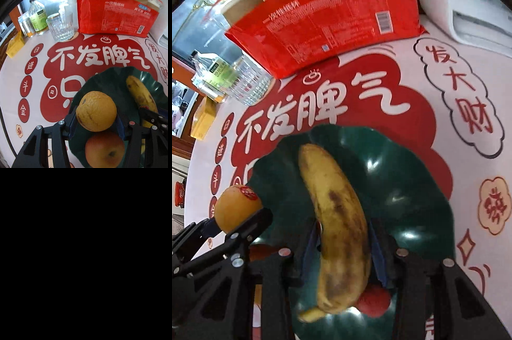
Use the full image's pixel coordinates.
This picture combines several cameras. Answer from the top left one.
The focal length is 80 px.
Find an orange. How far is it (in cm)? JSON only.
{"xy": [96, 111], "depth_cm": 8.1}
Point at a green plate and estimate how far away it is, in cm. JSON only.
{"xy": [109, 82], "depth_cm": 14.8}
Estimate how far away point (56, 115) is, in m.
0.14
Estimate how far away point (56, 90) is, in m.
0.16
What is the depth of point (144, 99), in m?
0.12
